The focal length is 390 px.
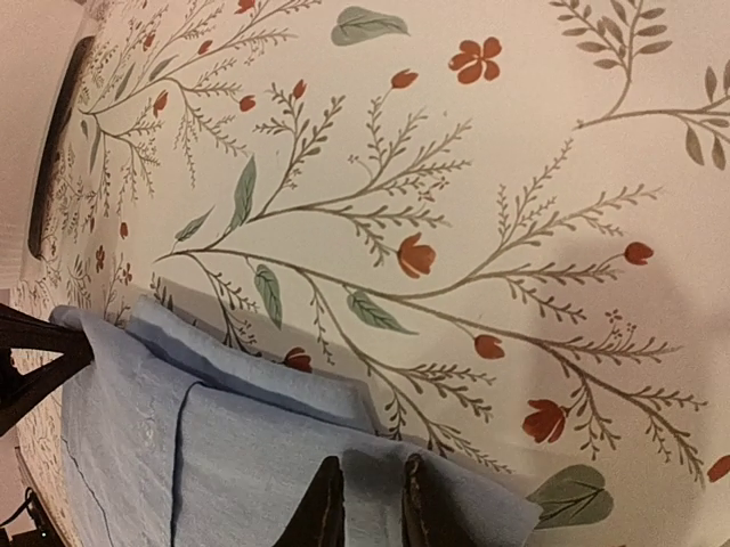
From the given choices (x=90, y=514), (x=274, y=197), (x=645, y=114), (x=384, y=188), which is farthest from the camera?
(x=90, y=514)

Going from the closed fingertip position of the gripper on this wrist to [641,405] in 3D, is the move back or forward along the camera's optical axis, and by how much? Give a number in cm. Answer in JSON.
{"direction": "back", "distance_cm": 1.9}

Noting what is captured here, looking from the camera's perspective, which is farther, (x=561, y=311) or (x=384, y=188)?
(x=384, y=188)

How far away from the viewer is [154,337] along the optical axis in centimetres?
14.9

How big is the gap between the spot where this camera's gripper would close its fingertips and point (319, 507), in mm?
27

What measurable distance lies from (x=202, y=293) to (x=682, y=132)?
172 mm

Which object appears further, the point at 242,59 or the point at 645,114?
the point at 242,59

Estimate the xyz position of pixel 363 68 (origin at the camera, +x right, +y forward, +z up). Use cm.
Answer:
(-0.1, 11.7, 6.7)

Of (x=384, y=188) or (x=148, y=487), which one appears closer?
(x=384, y=188)

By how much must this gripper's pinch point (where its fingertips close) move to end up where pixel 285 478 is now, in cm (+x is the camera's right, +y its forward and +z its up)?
(-2.5, 0.8, -0.8)

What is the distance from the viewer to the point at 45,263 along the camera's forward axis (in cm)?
28.5

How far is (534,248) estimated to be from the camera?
90mm

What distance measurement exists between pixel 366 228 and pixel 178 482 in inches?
4.74

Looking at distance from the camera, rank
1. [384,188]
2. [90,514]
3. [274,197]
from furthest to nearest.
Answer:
1. [90,514]
2. [274,197]
3. [384,188]

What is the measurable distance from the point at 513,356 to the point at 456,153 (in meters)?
0.055

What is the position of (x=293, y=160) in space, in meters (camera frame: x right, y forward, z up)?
(-0.025, 0.129, 0.038)

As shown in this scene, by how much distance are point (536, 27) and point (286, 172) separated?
94 mm

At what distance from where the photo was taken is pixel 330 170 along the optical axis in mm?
121

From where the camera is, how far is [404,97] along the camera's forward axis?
0.357ft

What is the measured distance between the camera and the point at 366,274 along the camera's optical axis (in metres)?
0.113

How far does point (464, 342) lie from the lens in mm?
98

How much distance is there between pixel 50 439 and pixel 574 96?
0.492 m

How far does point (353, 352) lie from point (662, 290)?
3.39 inches

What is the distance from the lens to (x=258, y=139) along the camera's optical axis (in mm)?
138

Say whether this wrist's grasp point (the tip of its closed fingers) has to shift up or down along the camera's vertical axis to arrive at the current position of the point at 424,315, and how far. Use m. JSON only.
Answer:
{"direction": "up", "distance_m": 0.041}

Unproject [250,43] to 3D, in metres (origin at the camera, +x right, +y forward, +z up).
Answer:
(-0.052, 0.147, 0.101)

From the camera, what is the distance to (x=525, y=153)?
0.300 feet
